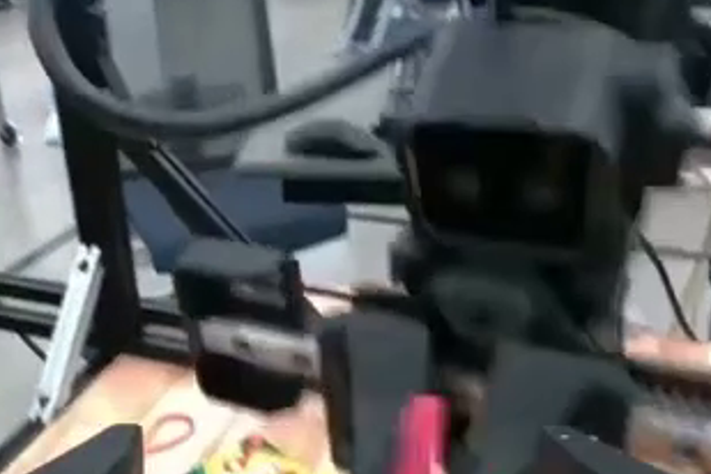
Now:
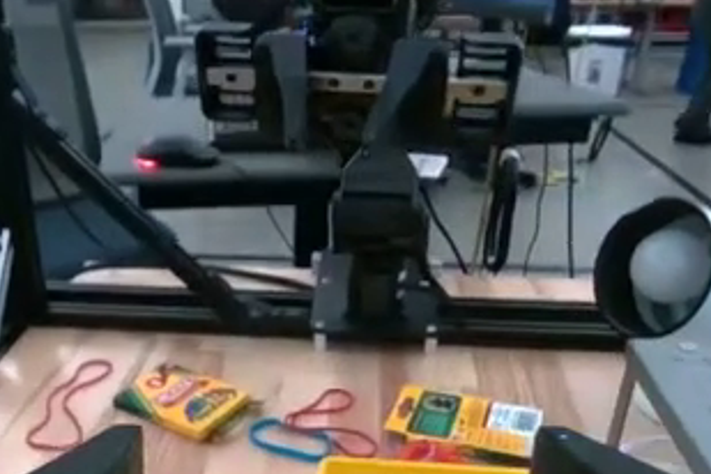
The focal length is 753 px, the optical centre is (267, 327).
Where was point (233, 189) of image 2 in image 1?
[386, 189]
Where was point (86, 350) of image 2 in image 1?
[171, 398]
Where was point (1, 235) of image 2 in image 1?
[89, 252]
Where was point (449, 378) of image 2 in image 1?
out of view
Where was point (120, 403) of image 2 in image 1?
out of view
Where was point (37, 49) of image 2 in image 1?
out of view
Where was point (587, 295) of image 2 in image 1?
out of view
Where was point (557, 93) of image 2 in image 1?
out of view
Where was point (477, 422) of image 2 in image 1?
out of view
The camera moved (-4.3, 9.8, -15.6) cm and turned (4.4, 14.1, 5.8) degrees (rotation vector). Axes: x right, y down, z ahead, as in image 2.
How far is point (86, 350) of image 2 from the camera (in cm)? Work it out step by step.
Match in image 1: (171, 398)
Lens distortion: small
Corrected for the turn = (171, 398) rotated by (-4.4, -14.1, -5.8) degrees = (-18, 484)
Parallax in y = 484 - 350 = 134 px
Pixels from centre = 484 - 327 = 157 px
Depth = (focal length × move down - pixels from centre × move ahead) / parallax = (753 × 9.8 - 157 × (-15.6)) / 134 = (7379.4 - (-2449.2)) / 134 = 9828.6 / 134 = 73.3 cm
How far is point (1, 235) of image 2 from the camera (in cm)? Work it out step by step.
Match in image 1: (89, 252)
Lens distortion: small
Corrected for the turn = (89, 252) rotated by (-4.4, -14.1, -5.8) degrees = (-126, 336)
Parallax in x = -126 - 1 = -127 px
Pixels from centre = -126 - 267 = -393 px
Depth = (focal length × move right - pixels from centre × move ahead) / parallax = (753 × (-4.3) - (-393) × (-15.6)) / (-127) = (-3237.9 - 6130.8) / (-127) = -9368.7 / (-127) = 73.8 cm
